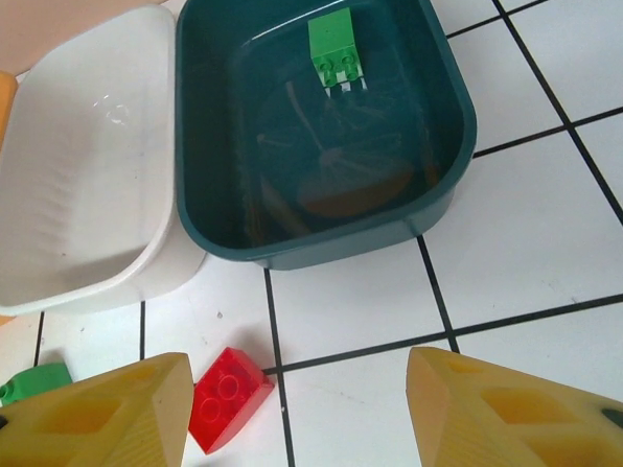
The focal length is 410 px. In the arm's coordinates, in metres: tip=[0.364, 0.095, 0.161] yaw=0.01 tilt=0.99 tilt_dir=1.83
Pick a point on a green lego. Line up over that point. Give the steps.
Green lego: pixel (333, 51)
Going straight down, the gripper lands at: (398, 408)
Error right in the image ≈ -0.007 m
Error up in the image ≈ 0.222 m
Image right, in the arm's axes = (cos(yaw), sin(yaw)) = (cos(0.01), sin(0.01)) = (1.000, 0.010)
Image up, in the arm's axes = (-sin(yaw), cos(yaw)) = (-0.010, 1.000)
Move = error right × image right + error up × image up = -0.007 × (1.000, 0.010) + 0.222 × (-0.010, 1.000) = (-0.009, 0.222) m
Target = tip + move = (0.364, 0.095) + (-0.009, 0.222) = (0.355, 0.317) m
Distance to move = √((-0.009)² + 0.222²) = 0.222 m
Lined up before the move (within 0.02 m)? 0.222 ≥ 0.02, so no
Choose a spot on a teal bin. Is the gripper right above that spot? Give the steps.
Teal bin: pixel (299, 174)
Going straight down, the gripper lands at: (398, 408)
Error right in the image ≈ -0.046 m
Error up in the image ≈ 0.151 m
Image right, in the arm's axes = (cos(yaw), sin(yaw)) = (cos(0.01), sin(0.01)) = (1.000, 0.010)
Image up, in the arm's axes = (-sin(yaw), cos(yaw)) = (-0.010, 1.000)
Move = error right × image right + error up × image up = -0.046 × (1.000, 0.010) + 0.151 × (-0.010, 1.000) = (-0.048, 0.151) m
Target = tip + move = (0.364, 0.095) + (-0.048, 0.151) = (0.316, 0.246) m
Distance to move = √((-0.048)² + 0.151²) = 0.158 m
Lined up (within 0.02 m)? 0.158 ≥ 0.02, so no
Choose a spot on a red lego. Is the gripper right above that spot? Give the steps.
Red lego: pixel (233, 388)
Going straight down, the gripper lands at: (398, 408)
Error right in the image ≈ -0.086 m
Error up in the image ≈ 0.013 m
Image right, in the arm's axes = (cos(yaw), sin(yaw)) = (cos(0.01), sin(0.01)) = (1.000, 0.010)
Image up, in the arm's axes = (-sin(yaw), cos(yaw)) = (-0.010, 1.000)
Move = error right × image right + error up × image up = -0.086 × (1.000, 0.010) + 0.013 × (-0.010, 1.000) = (-0.086, 0.012) m
Target = tip + move = (0.364, 0.095) + (-0.086, 0.012) = (0.278, 0.107) m
Distance to move = √((-0.086)² + 0.012²) = 0.087 m
Lined up (within 0.02 m)? 0.087 ≥ 0.02, so no
